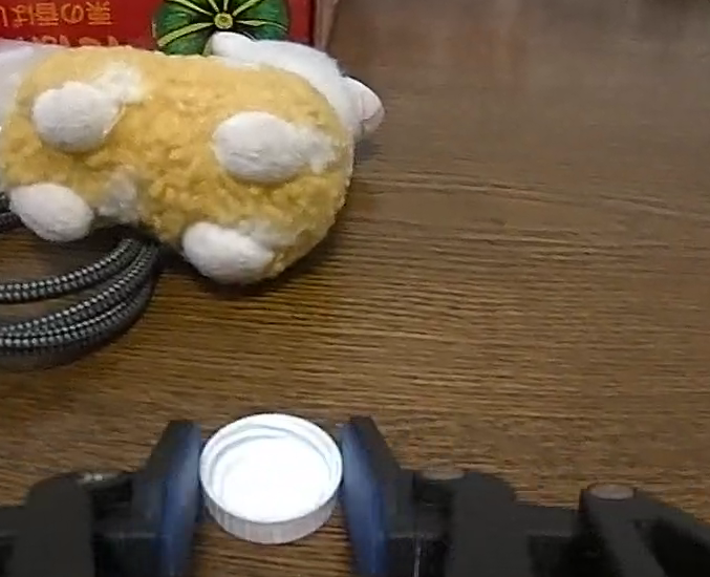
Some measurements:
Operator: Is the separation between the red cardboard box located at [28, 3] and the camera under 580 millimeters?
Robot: Yes.
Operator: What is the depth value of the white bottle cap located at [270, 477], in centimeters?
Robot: Maybe 14.4 centimeters.
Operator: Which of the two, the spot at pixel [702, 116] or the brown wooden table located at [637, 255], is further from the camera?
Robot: The spot at pixel [702, 116], by depth.
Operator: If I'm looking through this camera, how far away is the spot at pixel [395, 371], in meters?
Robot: It's about 0.204 meters away.
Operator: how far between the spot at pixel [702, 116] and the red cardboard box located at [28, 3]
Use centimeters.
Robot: That's roughly 32.8 centimeters.
